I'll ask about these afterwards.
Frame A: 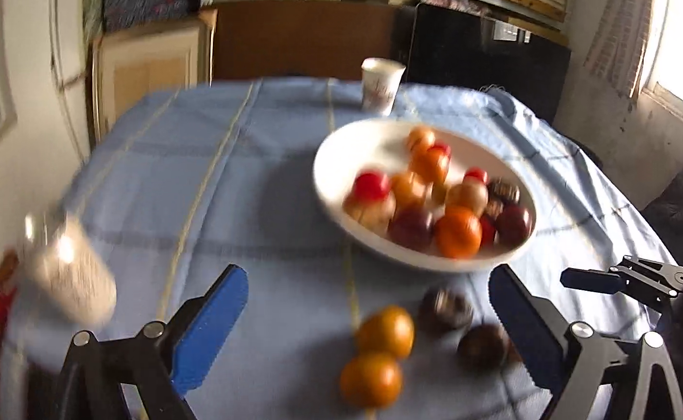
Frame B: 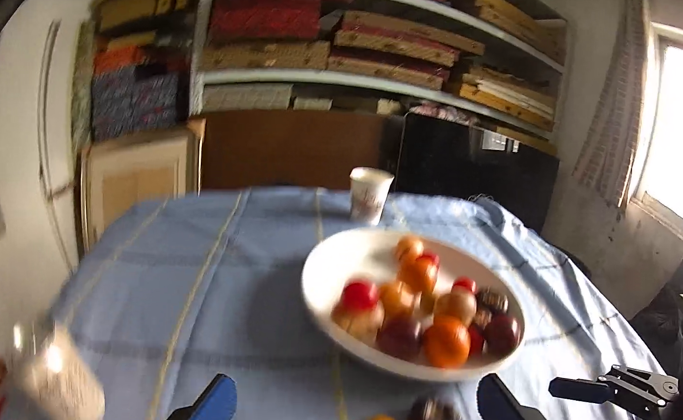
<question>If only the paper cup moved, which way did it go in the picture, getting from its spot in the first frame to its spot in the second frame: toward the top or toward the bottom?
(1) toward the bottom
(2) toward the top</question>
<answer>(1) toward the bottom</answer>
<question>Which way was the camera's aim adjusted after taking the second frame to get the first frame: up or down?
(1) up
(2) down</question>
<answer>(2) down</answer>
